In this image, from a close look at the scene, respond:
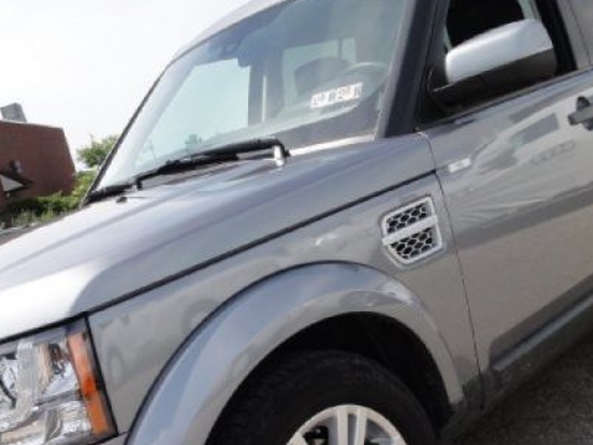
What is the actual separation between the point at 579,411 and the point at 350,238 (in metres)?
1.71

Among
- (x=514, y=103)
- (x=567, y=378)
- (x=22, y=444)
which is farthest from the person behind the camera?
(x=567, y=378)

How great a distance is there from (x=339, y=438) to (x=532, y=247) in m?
1.03

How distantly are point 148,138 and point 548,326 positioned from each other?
5.45 feet

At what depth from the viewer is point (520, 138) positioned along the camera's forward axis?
249 cm

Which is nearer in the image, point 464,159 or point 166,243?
point 166,243

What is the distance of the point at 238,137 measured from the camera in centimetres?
262

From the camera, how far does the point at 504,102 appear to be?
8.20 feet

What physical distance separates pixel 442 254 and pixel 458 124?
418mm

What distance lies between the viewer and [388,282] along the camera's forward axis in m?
1.97

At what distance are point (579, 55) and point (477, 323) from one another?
4.19ft

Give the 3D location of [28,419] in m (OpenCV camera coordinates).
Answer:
(-0.53, 0.39, 1.43)

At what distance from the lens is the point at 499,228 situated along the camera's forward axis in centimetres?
233

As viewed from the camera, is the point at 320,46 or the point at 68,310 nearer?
the point at 68,310

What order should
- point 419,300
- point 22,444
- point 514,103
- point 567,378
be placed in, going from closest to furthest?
point 22,444 → point 419,300 → point 514,103 → point 567,378

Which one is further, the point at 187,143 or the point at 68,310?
the point at 187,143

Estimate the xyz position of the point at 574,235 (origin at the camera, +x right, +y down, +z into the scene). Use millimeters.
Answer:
(954, 50, 2666)

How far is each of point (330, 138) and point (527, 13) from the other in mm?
1128

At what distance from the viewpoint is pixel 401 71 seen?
228 cm

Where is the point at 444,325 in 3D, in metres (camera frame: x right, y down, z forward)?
(0.41, 0.29, 2.13)

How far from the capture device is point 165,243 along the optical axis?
1.65 m

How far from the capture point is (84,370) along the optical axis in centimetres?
145

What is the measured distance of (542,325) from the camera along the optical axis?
99.3 inches
